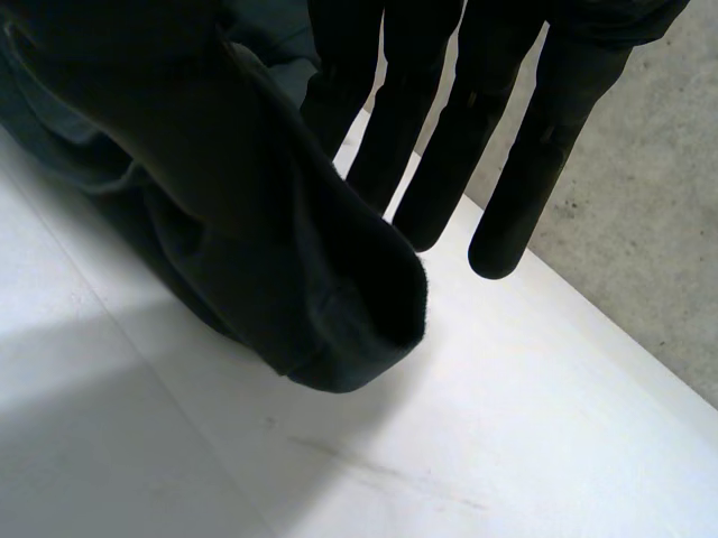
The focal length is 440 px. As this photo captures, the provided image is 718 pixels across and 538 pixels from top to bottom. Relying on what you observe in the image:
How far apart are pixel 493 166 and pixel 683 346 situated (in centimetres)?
31.6

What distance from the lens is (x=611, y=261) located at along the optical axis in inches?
21.32

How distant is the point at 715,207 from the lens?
483 millimetres

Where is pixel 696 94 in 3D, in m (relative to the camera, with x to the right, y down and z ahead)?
(0.372, -0.186, 0.477)

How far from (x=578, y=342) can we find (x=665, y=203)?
0.220 m

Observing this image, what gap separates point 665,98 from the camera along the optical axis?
49.1cm

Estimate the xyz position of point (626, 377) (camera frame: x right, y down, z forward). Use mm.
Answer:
(265, 109, 427)

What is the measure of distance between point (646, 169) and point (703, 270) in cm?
13.1

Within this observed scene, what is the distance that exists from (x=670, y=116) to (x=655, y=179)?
0.233 feet

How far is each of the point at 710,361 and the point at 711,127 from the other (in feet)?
0.866

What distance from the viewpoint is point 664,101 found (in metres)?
0.492

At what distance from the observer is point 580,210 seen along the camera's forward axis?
0.550 m

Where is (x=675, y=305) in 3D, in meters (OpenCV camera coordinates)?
(0.377, 0.047, 0.515)

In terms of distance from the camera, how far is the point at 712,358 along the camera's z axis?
1.653ft

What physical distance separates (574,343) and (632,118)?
286mm

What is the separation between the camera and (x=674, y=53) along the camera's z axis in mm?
482

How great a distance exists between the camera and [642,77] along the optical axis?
499 millimetres

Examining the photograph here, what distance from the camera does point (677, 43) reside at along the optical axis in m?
0.479
